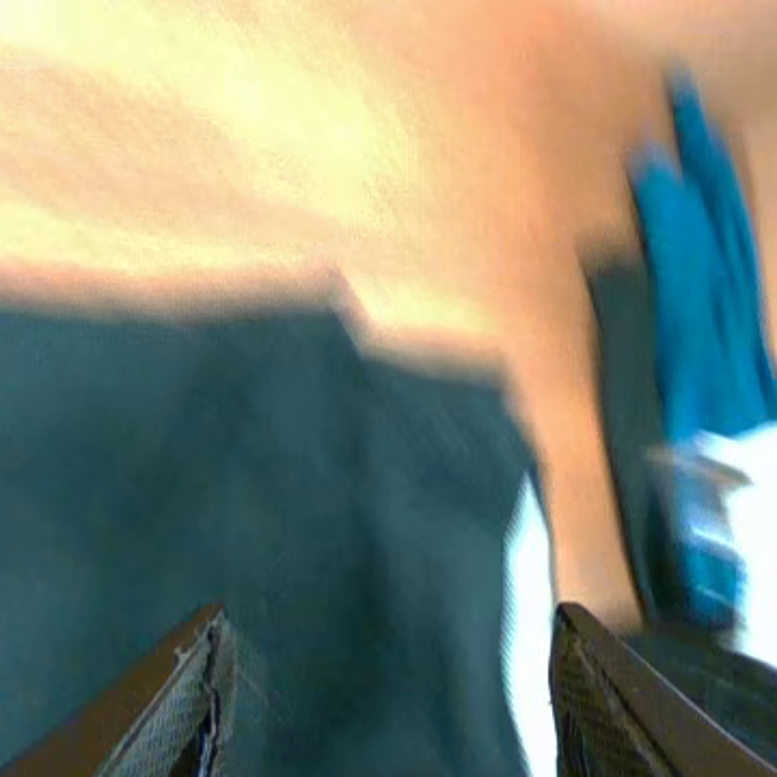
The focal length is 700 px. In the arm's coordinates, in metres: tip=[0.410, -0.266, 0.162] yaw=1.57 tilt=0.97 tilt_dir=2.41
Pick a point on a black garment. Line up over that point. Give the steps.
Black garment: at (11, 482)
Spot straight below the gripper: (4, 576)
Error right in the picture ~ -0.001 m
Error up in the picture ~ 0.029 m
Picture right, in the arm's axes = (cos(yaw), sin(yaw)) = (cos(1.57), sin(1.57)) = (0.001, 1.000)
Picture up, in the arm's axes = (-sin(yaw), cos(yaw)) = (-1.000, 0.001)
Move = error right * picture right + error up * picture up = -0.001 * (0.001, 1.000) + 0.029 * (-1.000, 0.001) = (-0.029, -0.001) m
Target = tip + move = (0.410, -0.266) + (-0.029, -0.001) = (0.381, -0.267) m
Distance to move = sqrt((-0.029)**2 + (-0.001)**2) = 0.029 m
Lined up to begin with (within 0.02 m)? 0.029 >= 0.02, so no
